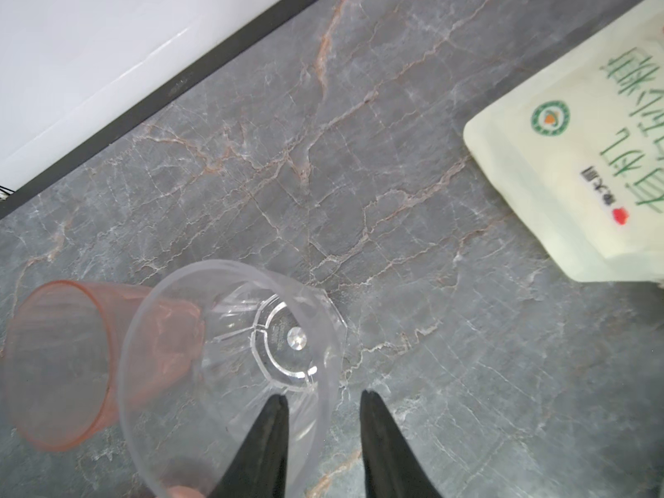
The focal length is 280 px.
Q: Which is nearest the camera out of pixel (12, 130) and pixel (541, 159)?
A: pixel (541, 159)
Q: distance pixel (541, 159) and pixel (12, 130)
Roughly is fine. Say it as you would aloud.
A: four hundred ten millimetres
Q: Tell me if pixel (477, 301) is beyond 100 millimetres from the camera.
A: yes
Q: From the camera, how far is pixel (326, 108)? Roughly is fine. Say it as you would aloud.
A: one hundred ninety-three millimetres
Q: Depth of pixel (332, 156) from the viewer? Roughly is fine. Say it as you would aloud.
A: one hundred eighty-nine millimetres
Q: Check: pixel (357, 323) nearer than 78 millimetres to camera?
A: no
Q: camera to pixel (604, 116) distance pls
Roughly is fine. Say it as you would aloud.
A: one hundred forty-three millimetres
